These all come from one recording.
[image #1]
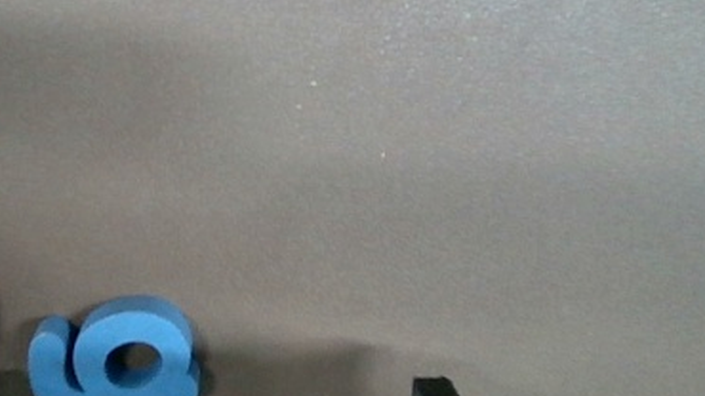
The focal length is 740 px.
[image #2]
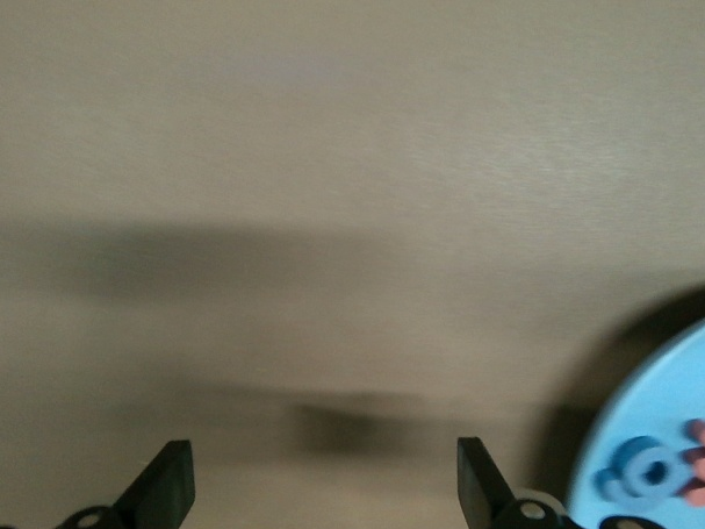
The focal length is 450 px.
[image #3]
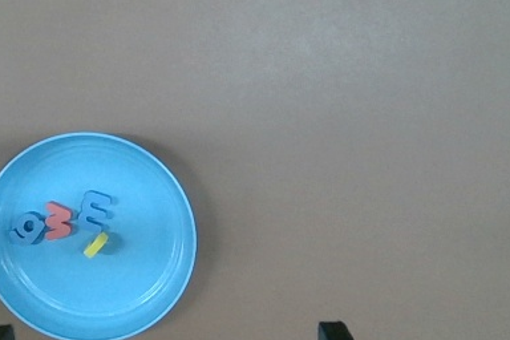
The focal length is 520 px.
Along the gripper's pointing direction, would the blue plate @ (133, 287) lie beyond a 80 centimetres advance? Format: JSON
{"result": false}
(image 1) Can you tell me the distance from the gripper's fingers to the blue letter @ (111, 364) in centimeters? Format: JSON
{"result_cm": 2.3}
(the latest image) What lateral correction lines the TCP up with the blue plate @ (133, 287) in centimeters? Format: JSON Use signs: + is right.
{"right_cm": -5.1}
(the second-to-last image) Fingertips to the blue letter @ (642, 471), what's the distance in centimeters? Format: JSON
{"result_cm": 13.5}
